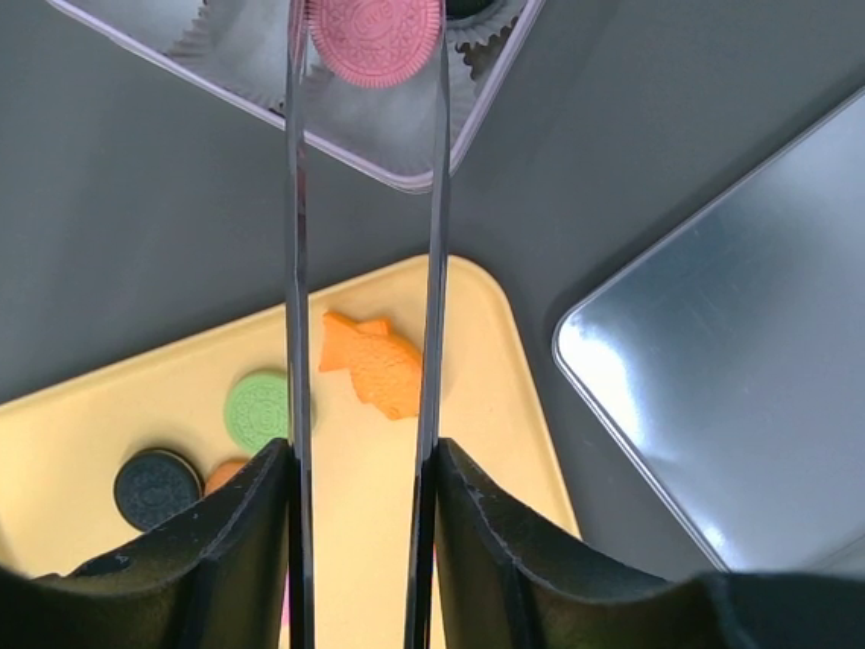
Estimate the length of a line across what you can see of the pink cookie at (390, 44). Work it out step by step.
True span ≈ 3.1 cm
Endpoints: (315, 44), (435, 44)
Span in pixels = 435 − 315 = 120 px
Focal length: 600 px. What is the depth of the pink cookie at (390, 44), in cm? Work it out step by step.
Depth = focal length × true span / span in pixels = 600 × 3.1 / 120 = 15.5 cm
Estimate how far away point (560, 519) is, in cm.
29.6
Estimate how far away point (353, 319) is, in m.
0.284
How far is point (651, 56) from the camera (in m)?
0.250
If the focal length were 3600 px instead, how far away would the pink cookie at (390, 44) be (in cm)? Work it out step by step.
Depth = focal length × true span / span in pixels = 3600 × 3.1 / 120 = 93.0 cm
